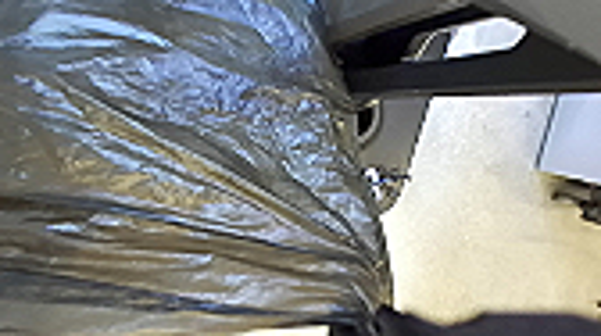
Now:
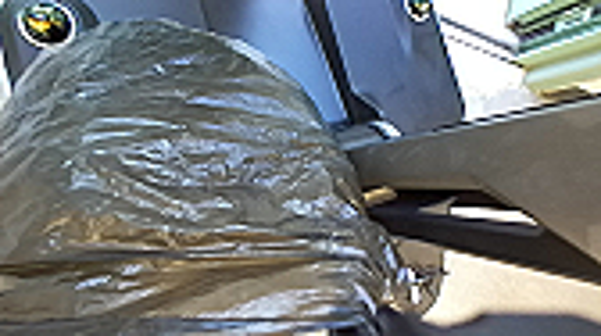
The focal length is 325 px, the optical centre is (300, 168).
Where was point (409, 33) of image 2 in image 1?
out of view
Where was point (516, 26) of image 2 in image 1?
out of view
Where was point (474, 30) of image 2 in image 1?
out of view
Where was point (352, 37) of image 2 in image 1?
out of view
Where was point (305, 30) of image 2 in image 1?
out of view
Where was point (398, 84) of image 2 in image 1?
out of view
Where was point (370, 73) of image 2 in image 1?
out of view
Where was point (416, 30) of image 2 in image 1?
out of view
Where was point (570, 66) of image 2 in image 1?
out of view
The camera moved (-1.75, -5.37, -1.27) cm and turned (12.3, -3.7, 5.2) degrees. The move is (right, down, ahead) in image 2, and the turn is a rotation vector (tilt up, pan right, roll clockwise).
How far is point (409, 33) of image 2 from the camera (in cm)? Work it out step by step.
Match in image 1: out of view, so can't triangulate
Depth ≈ 57.0 cm
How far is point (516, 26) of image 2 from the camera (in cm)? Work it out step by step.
Match in image 1: out of view, so can't triangulate
Depth ≈ 111.2 cm
